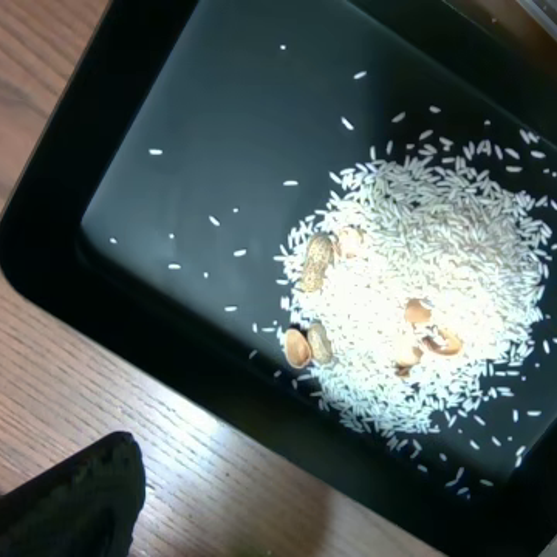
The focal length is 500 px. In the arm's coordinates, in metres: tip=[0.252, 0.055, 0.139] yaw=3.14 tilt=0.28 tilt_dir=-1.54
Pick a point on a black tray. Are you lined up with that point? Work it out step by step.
Black tray: at (256, 92)
Going straight down, the gripper lands at: (351, 298)
Error right in the picture ≈ -0.043 m
Error up in the picture ≈ 0.094 m
Picture right, in the arm's axes = (cos(yaw), sin(yaw)) = (cos(3.14), sin(3.14)) = (-1.000, 0.002)
Picture up, in the arm's axes = (-sin(yaw), cos(yaw)) = (-0.002, -1.000)
Move = error right · picture right + error up · picture up = -0.043 · (-1.000, 0.002) + 0.094 · (-0.002, -1.000) = (0.043, -0.094) m
New position = tip + move = (0.252, 0.055) + (0.043, -0.094) = (0.295, -0.039) m
Distance to move = √(0.043² + (-0.094)²) = 0.103 m
Lined up (within 0.02 m)? 0.103 ≥ 0.02, so no
